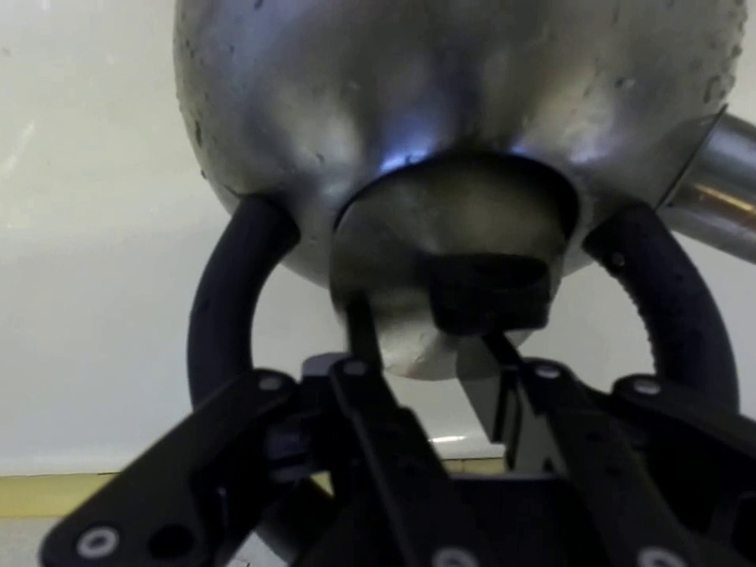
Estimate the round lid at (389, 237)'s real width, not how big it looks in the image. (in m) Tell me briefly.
Maybe 0.056 m.
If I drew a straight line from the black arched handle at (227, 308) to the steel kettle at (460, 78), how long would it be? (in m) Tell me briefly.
They're about 0.074 m apart.
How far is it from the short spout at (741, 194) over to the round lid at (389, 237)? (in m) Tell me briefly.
Around 0.098 m, point to point.
